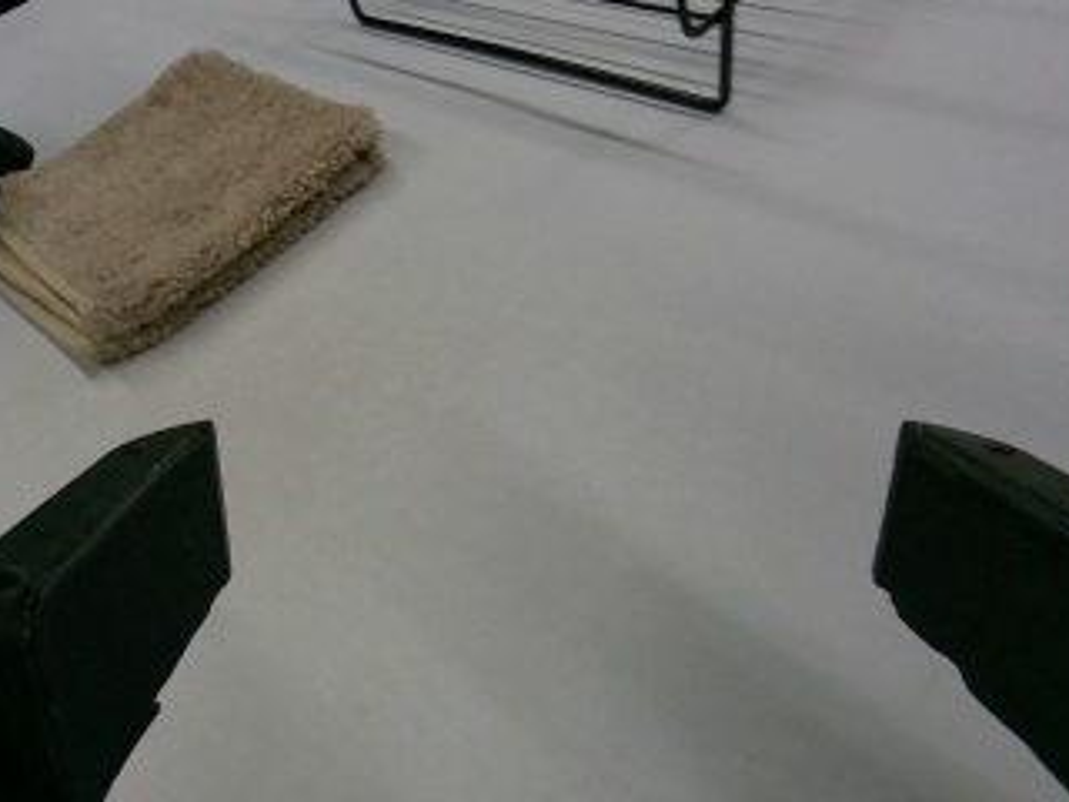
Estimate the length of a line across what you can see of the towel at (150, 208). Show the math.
Physical size ≈ 12.9 cm
Edge pixels: (21, 307), (305, 90)
Apparent size = sqrt((305 - 21)^2 + (307 - 90)^2) = 357 px
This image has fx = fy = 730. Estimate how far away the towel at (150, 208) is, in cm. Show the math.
Distance = focal length * physical size / apparent size = 730 * 12.9 / 357 = 26.4 cm
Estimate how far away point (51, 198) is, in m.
0.269
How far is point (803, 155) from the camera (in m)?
0.223
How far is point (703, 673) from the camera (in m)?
0.138
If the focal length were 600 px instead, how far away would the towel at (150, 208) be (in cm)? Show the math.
Distance = focal length * physical size / apparent size = 600 * 12.9 / 357 = 21.7 cm
